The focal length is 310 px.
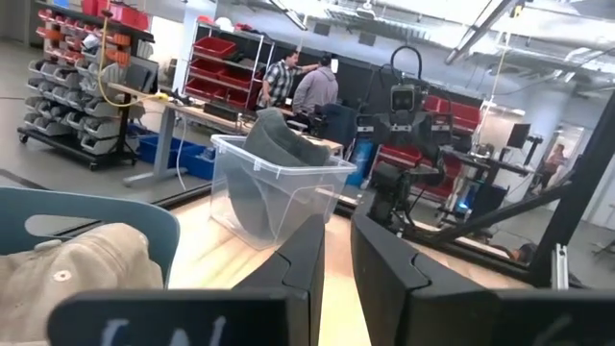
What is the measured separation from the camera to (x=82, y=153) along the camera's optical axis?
106.17 inches

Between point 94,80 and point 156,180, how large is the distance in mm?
955

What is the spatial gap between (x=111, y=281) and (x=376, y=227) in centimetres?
19.3

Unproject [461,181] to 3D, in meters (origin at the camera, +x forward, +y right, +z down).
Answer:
(3.928, 1.923, 0.063)

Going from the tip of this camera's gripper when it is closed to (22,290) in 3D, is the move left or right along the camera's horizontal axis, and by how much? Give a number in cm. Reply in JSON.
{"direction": "left", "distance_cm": 17.8}

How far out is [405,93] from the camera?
602 mm

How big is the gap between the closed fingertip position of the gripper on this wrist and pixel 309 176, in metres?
0.411

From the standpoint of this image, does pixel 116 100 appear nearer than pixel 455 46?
Yes

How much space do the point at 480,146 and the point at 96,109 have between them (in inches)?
166.09

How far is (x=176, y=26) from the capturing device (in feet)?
14.825

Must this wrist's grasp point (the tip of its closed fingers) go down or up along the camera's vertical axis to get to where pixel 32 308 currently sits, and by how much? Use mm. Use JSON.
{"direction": "down", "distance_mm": 53}

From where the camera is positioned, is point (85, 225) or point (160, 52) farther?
point (160, 52)

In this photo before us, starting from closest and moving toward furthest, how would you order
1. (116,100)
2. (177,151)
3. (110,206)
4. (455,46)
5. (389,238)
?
(389,238), (110,206), (116,100), (177,151), (455,46)

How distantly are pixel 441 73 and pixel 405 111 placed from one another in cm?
441.8

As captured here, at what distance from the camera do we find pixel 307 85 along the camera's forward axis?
3.144 m

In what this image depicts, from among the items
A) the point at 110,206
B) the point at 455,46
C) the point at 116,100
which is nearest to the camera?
the point at 110,206

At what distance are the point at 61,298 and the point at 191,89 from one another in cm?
416.2

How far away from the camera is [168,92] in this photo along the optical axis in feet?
8.341

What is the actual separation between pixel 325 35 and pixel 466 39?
2002 mm

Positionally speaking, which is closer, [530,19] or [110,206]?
[110,206]

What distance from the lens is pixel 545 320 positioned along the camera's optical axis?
0.036m

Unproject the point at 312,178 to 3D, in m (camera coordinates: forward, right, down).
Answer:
(0.530, 0.005, 0.004)

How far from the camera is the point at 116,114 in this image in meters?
2.735

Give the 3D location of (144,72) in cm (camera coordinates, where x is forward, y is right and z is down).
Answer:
(241.3, -129.3, -81.0)

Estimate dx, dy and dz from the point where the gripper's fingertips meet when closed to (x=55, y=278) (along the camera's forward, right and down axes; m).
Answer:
(0.072, -0.160, 0.041)

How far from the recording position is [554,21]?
144.81 inches

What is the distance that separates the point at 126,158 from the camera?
3050mm
